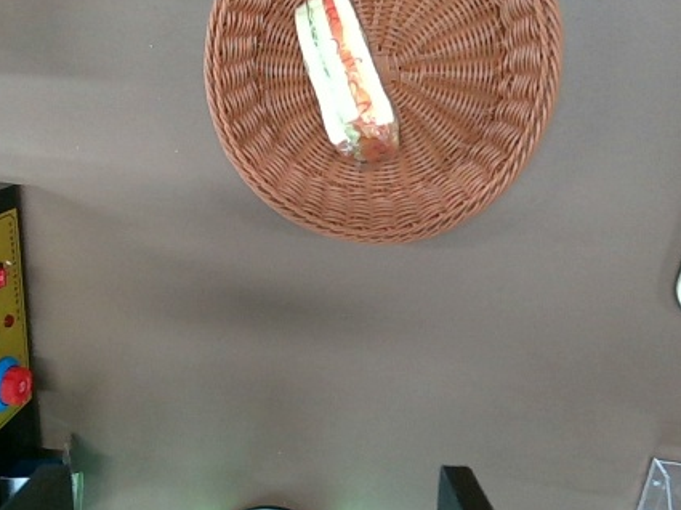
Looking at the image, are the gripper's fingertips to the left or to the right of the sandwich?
left
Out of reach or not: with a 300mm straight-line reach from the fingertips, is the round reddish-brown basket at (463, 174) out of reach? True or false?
true
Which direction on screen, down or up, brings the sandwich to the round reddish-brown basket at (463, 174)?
down
